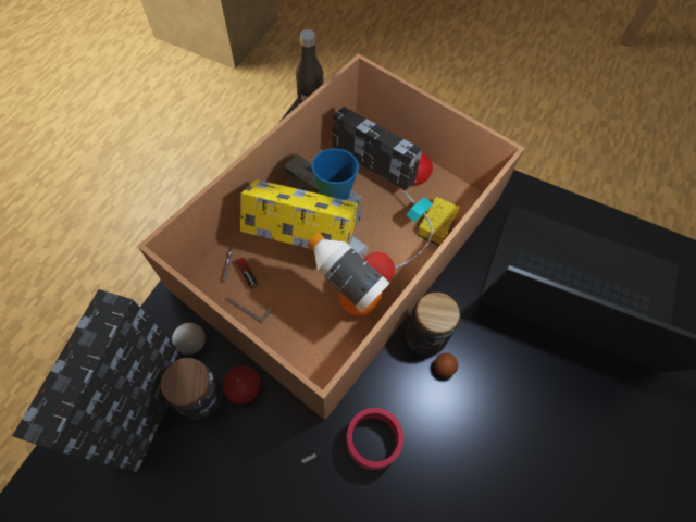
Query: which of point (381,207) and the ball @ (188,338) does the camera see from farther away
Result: Point (381,207).
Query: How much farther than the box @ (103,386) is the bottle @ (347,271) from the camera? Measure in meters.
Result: ~0.152 metres.
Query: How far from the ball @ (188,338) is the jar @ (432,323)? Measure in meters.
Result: ~0.423 metres.
